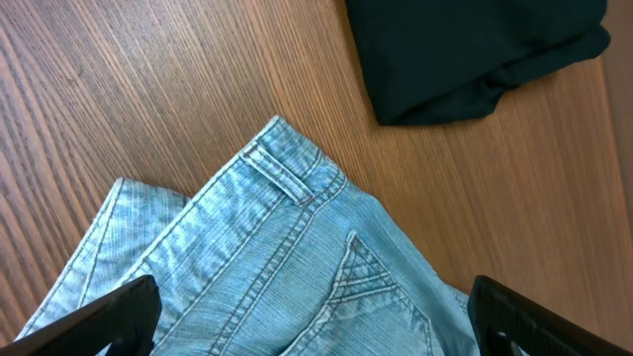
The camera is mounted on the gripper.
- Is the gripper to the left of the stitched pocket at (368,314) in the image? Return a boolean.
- true
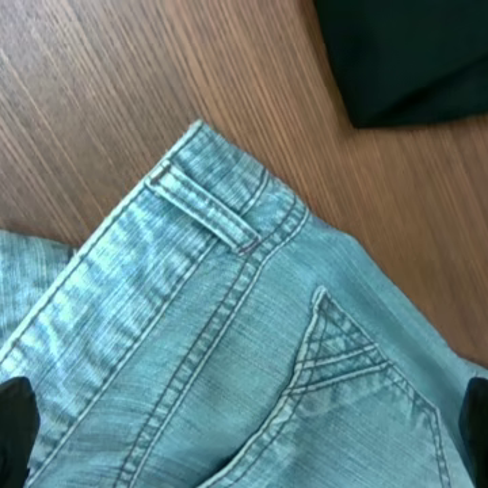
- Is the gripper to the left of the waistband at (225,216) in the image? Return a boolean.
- false
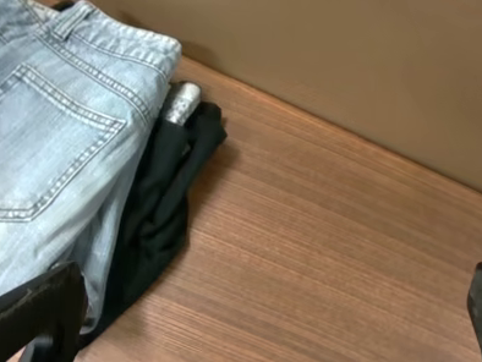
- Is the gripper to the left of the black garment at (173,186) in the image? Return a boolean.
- false
